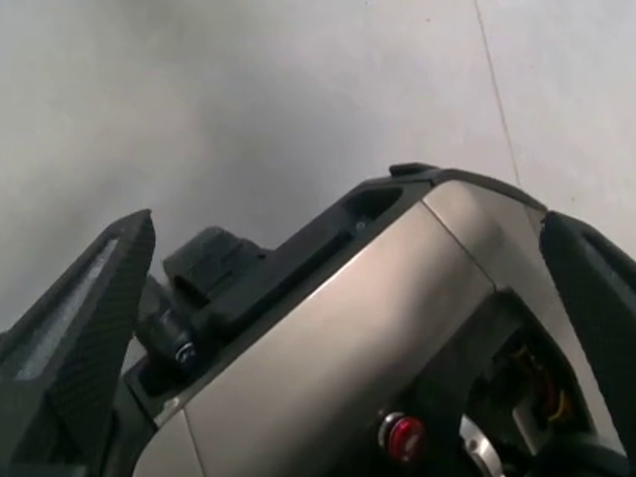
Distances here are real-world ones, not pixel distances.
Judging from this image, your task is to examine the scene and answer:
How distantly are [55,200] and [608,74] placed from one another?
0.71m

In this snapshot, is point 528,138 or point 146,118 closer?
point 146,118

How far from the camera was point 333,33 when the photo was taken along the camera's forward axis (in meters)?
0.48

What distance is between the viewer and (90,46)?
386mm

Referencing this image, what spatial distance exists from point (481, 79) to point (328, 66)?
19.9 cm

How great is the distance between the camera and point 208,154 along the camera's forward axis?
43.3 centimetres

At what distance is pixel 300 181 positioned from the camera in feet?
1.57

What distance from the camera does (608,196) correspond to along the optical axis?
0.74 m

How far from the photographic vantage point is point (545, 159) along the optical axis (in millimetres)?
652

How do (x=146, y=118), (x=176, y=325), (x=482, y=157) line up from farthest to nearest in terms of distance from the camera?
(x=482, y=157), (x=146, y=118), (x=176, y=325)

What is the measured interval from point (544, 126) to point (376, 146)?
265mm

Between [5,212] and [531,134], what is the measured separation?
56.9 cm

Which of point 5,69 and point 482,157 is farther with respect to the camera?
point 482,157

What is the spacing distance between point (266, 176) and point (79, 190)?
155 mm

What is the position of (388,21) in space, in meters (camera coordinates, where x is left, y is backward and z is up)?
(-0.070, -0.511, 0.217)

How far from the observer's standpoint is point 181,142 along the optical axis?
42.3 centimetres

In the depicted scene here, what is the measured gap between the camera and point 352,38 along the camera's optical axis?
1.619 ft

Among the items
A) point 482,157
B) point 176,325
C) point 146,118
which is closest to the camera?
point 176,325

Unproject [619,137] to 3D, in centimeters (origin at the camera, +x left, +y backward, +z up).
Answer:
(-43.0, -73.3, 14.5)

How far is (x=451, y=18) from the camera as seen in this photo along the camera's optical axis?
551mm

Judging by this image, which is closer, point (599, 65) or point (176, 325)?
point (176, 325)

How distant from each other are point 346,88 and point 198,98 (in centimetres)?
14.6

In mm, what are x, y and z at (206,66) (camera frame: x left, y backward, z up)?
(94, -428, 144)
